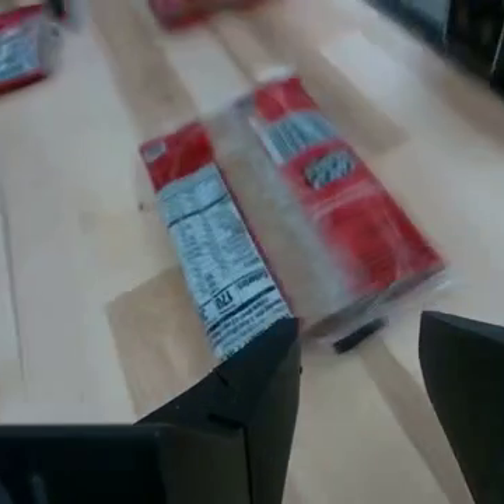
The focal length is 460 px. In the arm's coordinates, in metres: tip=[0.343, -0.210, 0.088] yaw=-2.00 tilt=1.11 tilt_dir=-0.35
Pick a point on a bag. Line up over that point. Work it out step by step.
Bag: at (283, 210)
Going straight down, the gripper lands at: (379, 450)
Offset right in the image ~ -0.033 m
Offset up in the image ~ 0.100 m
Image right, in the arm's axes = (cos(yaw), sin(yaw)) = (cos(-2.00), sin(-2.00)) = (-0.416, -0.909)
Image up, in the arm's axes = (-sin(yaw), cos(yaw)) = (0.909, -0.416)
Move = offset right * image right + offset up * image up = -0.033 * (-0.416, -0.909) + 0.100 * (0.909, -0.416) = (0.105, -0.012) m
Target = tip + move = (0.343, -0.210) + (0.105, -0.012) = (0.448, -0.222) m
Distance to move = sqrt(0.105**2 + (-0.012)**2) = 0.106 m
Already lined up (within 0.02 m)? 0.106 >= 0.02, so no
